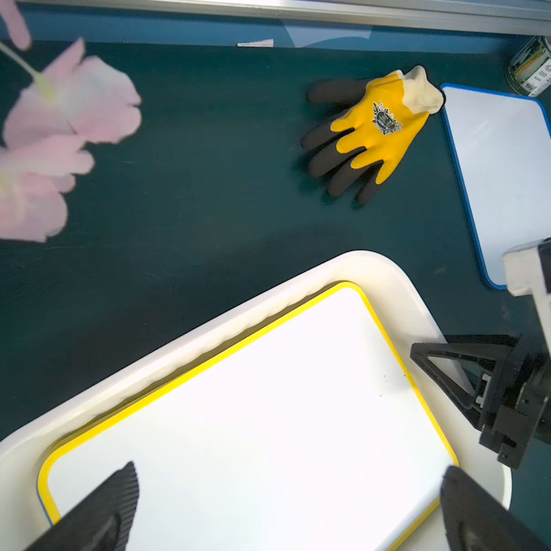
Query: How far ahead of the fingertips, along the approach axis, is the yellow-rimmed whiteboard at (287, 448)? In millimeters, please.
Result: About 125 mm along the axis.
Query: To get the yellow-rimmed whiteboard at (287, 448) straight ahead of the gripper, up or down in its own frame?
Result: It's down.
